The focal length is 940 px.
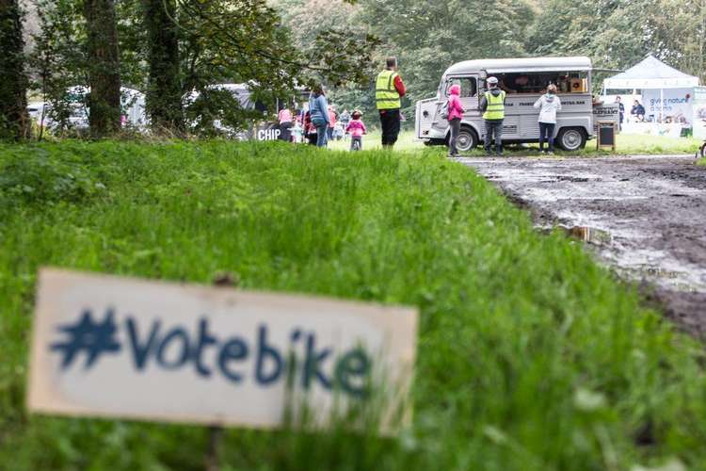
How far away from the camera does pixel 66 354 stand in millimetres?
1979

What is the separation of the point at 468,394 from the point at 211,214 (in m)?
3.52

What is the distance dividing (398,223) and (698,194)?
232 inches

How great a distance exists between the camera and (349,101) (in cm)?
6894

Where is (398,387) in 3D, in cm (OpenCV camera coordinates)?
(10, 35, 215)

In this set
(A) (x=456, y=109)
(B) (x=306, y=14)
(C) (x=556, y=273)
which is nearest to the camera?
(C) (x=556, y=273)

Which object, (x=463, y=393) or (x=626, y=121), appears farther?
(x=626, y=121)

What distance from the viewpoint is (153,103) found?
17625mm

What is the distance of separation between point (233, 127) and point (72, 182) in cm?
1192

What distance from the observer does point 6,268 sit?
4.19 metres

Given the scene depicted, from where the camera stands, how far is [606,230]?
24.5 ft

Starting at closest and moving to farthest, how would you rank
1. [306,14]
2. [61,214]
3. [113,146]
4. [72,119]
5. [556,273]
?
[556,273], [61,214], [113,146], [72,119], [306,14]

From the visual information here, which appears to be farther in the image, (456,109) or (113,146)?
(456,109)

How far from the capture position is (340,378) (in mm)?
2100

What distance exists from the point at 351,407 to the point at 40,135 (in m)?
13.6

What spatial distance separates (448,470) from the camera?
6.77 feet

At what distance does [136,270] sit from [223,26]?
12.4 metres

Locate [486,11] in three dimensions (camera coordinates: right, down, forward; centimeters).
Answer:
(856, -1436, 6044)

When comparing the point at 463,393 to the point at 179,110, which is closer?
the point at 463,393

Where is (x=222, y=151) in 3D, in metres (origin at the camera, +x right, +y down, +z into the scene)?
(-1.70, -1.10, 12.25)

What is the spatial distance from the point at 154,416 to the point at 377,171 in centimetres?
772

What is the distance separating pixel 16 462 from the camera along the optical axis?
2.05 m

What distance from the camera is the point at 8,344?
9.61 feet
